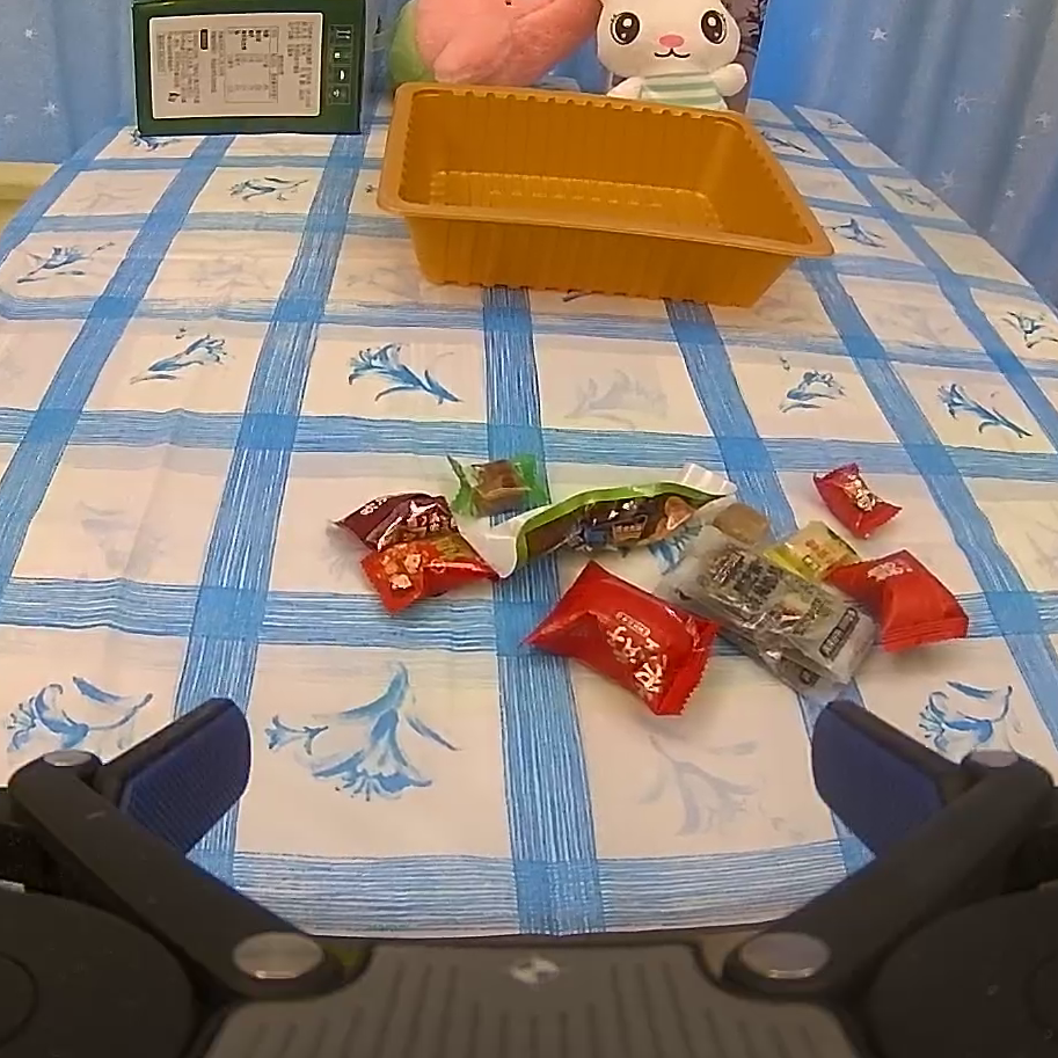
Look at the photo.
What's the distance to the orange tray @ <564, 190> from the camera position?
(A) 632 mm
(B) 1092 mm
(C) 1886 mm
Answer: (A) 632 mm
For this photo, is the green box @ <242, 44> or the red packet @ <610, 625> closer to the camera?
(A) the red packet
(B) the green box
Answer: (A) the red packet
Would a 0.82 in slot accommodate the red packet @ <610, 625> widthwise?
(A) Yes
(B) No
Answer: (B) No
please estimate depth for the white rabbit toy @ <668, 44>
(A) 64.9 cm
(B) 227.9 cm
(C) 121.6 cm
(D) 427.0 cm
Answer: (A) 64.9 cm
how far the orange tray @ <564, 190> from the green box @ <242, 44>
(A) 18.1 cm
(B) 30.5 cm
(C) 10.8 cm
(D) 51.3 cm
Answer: (B) 30.5 cm
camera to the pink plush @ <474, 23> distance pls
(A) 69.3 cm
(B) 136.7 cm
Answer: (A) 69.3 cm
